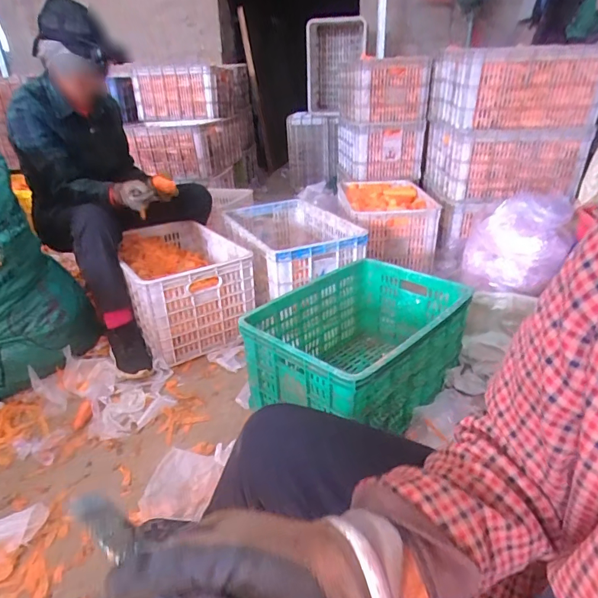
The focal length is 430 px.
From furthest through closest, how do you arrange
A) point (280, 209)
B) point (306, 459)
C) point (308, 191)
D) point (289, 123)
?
point (289, 123)
point (308, 191)
point (280, 209)
point (306, 459)

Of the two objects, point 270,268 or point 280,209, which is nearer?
point 270,268

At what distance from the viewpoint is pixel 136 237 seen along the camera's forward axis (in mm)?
1502

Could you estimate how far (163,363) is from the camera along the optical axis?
47.76 inches

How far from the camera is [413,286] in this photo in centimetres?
118.7

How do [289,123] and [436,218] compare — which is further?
[289,123]

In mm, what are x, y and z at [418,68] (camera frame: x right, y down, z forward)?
(516, -997, 1850)

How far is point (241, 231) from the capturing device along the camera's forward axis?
4.874 ft

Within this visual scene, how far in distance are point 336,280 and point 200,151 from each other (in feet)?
5.159

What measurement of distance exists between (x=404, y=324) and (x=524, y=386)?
925 millimetres

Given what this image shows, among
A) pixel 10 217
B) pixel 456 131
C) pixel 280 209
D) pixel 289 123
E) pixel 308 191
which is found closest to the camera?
pixel 10 217

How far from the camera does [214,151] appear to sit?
2344 mm

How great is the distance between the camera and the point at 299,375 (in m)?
0.875

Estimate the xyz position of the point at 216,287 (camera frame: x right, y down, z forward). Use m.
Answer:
(-0.240, -0.034, 1.244)

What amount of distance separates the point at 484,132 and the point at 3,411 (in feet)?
5.689

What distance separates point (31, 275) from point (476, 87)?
151.7 centimetres

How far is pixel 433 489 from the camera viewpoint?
0.277 meters

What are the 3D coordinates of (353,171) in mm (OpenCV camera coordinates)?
(258, -601, 2017)

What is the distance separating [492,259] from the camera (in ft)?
3.970

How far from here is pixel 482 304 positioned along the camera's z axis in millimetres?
1196

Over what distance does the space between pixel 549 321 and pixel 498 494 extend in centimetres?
12.0

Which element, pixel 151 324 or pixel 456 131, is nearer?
pixel 151 324

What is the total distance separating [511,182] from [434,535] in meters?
1.644
